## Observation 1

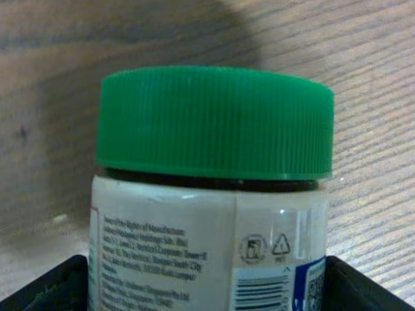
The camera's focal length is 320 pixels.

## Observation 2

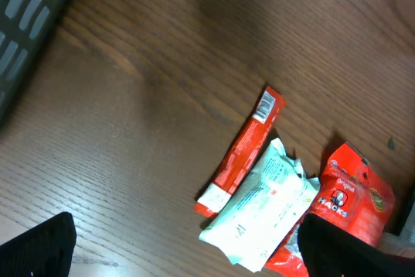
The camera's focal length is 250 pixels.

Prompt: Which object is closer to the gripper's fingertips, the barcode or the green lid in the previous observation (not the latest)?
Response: barcode

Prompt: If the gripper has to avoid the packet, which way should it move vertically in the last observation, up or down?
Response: up

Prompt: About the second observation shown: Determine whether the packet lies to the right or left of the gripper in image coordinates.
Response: right

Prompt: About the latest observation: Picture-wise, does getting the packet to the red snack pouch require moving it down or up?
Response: up

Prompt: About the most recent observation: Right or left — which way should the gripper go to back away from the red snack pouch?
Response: left

